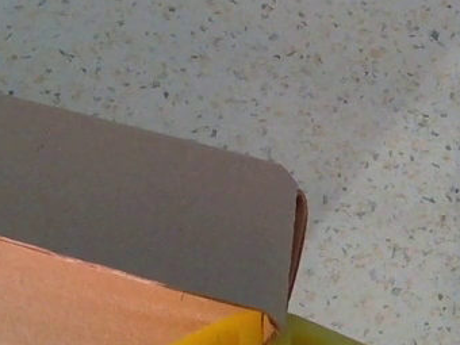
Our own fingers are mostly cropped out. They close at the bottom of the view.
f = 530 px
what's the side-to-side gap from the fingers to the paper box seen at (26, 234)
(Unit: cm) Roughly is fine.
4 cm to the left.
